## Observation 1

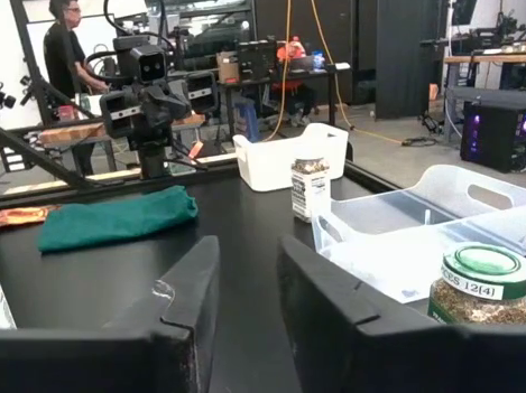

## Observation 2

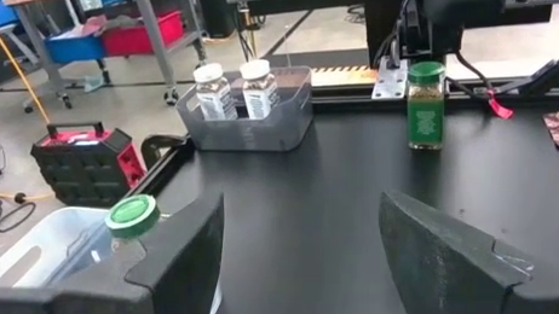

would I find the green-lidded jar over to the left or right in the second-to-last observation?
Right.
